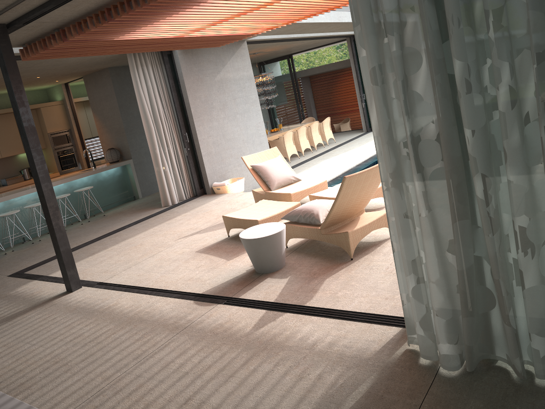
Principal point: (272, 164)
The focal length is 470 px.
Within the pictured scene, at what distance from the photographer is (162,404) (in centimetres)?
284

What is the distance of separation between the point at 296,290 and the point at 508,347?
75.5 inches

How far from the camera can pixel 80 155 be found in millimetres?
11616

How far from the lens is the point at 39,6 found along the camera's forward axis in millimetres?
4515

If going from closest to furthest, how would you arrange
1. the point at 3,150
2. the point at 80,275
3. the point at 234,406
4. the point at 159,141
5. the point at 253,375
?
the point at 234,406 → the point at 253,375 → the point at 80,275 → the point at 159,141 → the point at 3,150

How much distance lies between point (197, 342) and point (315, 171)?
25.6 ft

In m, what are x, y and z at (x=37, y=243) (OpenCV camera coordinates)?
(-4.08, 1.37, 8.17)

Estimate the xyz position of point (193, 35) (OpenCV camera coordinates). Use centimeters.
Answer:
(-118, -195, 708)

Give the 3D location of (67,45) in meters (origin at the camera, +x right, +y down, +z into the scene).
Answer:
(-2.51, -1.46, 5.76)

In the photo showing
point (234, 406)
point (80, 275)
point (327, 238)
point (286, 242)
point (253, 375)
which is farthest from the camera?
point (80, 275)

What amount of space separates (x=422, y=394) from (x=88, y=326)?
9.93 feet

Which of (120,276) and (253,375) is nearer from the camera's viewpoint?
(253,375)

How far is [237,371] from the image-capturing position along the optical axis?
9.85 ft

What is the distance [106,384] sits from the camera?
319 cm

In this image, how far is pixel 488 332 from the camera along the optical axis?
2.54m

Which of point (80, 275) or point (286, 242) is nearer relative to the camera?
point (286, 242)

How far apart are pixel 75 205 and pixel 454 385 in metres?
8.61

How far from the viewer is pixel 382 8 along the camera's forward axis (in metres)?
2.37

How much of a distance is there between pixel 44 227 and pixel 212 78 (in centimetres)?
435

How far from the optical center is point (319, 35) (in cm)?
1331

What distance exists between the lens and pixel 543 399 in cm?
223

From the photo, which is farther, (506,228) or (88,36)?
(88,36)

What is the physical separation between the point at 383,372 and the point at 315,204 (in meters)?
2.46
